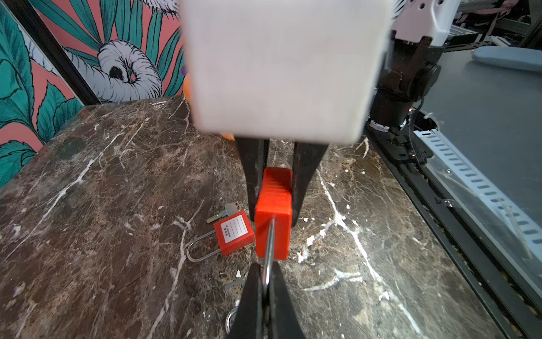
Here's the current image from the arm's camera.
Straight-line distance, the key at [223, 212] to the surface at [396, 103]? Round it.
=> ~34 cm
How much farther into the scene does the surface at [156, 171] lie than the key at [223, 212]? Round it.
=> My estimate is 7 cm.
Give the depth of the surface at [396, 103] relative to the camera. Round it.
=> Maybe 33 cm.
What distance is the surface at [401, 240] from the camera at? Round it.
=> Close to 24 cm.
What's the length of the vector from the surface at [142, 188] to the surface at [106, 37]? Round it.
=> Close to 45 cm.
